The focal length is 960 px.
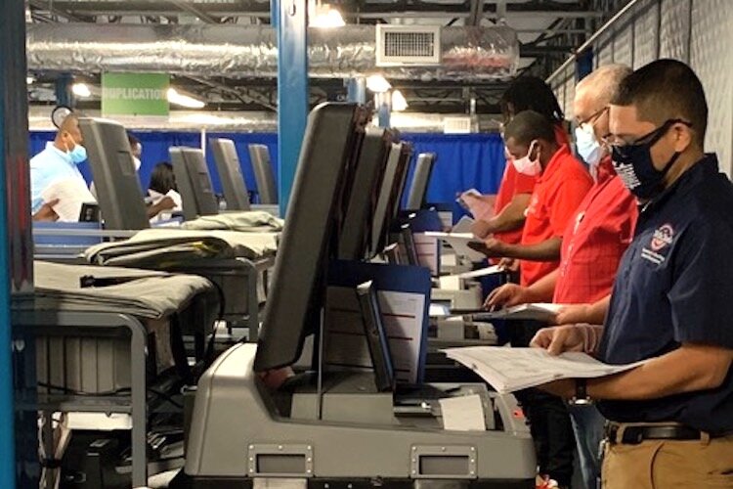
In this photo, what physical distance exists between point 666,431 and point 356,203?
773 mm

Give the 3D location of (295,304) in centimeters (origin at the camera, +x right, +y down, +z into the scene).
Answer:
(-11, 9, 148)

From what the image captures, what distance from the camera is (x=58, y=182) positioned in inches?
221

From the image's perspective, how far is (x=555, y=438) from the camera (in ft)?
14.5

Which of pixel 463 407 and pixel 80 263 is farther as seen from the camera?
pixel 80 263

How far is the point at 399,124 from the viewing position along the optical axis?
640 inches

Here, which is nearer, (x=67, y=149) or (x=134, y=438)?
(x=134, y=438)

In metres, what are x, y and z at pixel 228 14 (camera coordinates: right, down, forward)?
(-1.47, -2.44, 10.22)

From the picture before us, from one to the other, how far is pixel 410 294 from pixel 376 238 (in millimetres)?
898

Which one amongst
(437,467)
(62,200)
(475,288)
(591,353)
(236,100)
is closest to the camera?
(437,467)

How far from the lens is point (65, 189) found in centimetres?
562

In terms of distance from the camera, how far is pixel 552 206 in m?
3.75

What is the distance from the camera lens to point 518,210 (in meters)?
4.87

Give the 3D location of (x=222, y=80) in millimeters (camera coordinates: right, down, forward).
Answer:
(-2315, -2629, 15477)

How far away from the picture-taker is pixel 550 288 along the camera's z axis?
352 cm

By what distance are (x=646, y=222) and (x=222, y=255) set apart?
113cm

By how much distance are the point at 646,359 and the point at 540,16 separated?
9.20 meters

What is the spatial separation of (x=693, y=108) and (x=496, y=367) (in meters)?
0.72

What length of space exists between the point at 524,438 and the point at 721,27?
12.6 feet

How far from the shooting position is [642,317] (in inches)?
75.7

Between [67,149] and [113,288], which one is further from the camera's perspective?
[67,149]

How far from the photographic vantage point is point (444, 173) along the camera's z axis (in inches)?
486

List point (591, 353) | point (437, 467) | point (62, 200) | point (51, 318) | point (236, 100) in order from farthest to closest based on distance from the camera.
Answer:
point (236, 100) > point (62, 200) > point (591, 353) > point (51, 318) > point (437, 467)
